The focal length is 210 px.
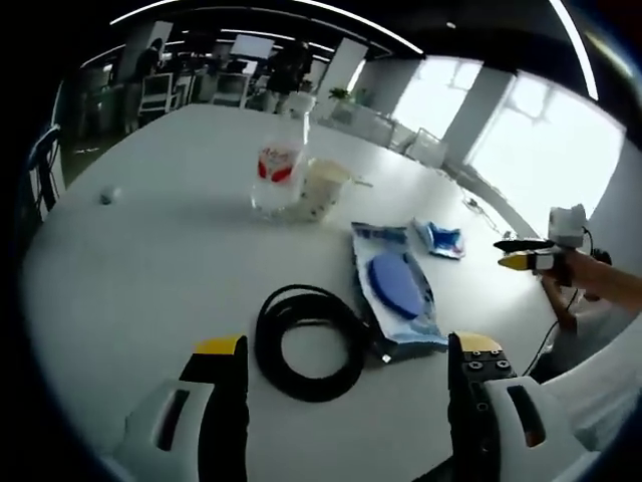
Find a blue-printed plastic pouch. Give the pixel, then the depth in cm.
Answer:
[396, 291], 26.5 cm

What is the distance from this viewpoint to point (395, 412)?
0.158m

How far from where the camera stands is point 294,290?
224mm

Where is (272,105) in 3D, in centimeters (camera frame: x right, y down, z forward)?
(-85.6, -173.1, 208.4)

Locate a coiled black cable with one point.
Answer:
(306, 341)

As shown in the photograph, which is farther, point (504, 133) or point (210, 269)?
point (504, 133)

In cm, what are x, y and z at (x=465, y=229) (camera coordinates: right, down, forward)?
(42.5, -6.3, 64.5)

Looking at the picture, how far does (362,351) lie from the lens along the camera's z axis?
188mm

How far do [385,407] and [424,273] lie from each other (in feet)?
0.782

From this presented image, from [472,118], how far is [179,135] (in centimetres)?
315.3

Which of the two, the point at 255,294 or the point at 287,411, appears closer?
the point at 287,411

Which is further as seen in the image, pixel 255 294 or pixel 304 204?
pixel 304 204

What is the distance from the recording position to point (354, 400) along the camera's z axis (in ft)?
0.518

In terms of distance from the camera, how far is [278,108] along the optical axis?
2.149 meters

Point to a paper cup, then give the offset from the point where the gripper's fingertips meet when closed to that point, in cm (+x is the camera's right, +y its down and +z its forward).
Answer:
[323, 188], offset (-2.3, -13.0, 15.4)

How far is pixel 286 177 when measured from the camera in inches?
9.58

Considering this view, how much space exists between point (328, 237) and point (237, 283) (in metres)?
0.154

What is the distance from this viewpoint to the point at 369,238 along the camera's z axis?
338 mm

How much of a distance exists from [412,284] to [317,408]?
8.30 inches

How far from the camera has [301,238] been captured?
289 millimetres

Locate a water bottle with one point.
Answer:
(278, 166)
